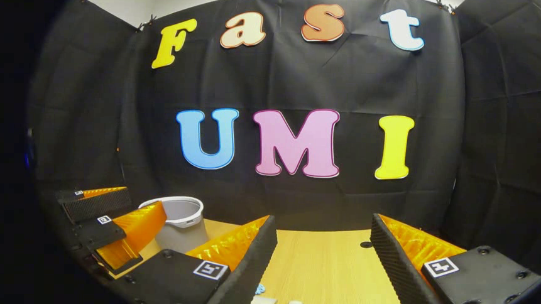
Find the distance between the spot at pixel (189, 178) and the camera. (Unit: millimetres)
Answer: 909
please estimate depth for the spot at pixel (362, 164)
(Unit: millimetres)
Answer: 693
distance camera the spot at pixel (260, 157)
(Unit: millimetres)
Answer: 795
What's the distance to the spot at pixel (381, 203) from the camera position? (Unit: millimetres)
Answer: 698
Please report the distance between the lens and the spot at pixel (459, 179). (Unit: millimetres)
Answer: 566
